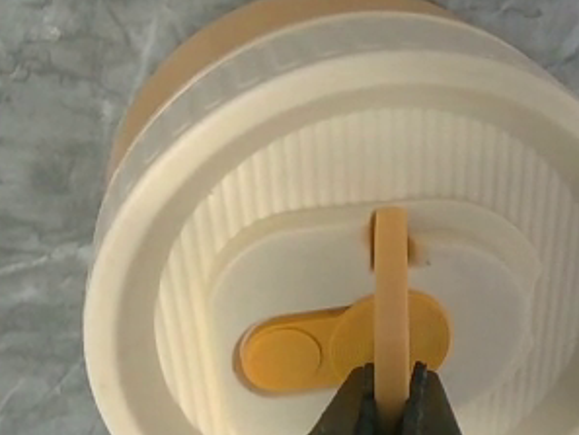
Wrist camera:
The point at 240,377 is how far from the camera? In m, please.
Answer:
about 0.147 meters
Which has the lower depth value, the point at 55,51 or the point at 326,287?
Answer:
the point at 326,287
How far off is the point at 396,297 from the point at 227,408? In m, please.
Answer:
about 0.043 meters
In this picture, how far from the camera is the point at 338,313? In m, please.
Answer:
about 0.144 meters
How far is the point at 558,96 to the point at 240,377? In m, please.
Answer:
about 0.078 meters
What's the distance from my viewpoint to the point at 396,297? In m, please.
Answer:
about 0.133 meters
